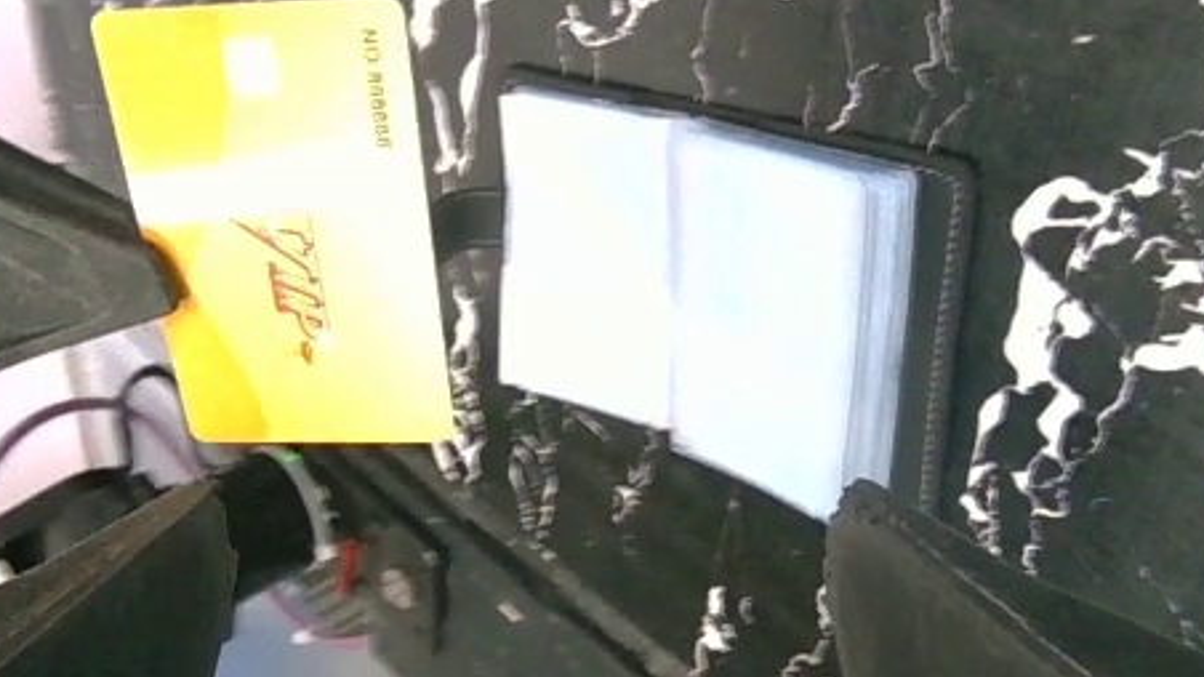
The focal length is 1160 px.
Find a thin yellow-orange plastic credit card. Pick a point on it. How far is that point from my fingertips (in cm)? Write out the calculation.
Where the fingertips would meet: at (478, 485), depth ≈ 14.9 cm
Thin yellow-orange plastic credit card: at (275, 217), depth ≈ 20.5 cm
Ahead = object depth − fingertip depth = 20.5 − 14.9 = 5.6 cm
Right of the fingertips ≈ -3.9 cm
Down from the fingertips ≈ -4.1 cm
Straight-line distance = √(ahead² + right² + down²) = √(5.6² + (-3.9)² + (-4.1)²) = 8.0 cm
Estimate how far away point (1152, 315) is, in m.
0.237
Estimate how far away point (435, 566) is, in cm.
50.8
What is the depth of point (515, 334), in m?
0.372
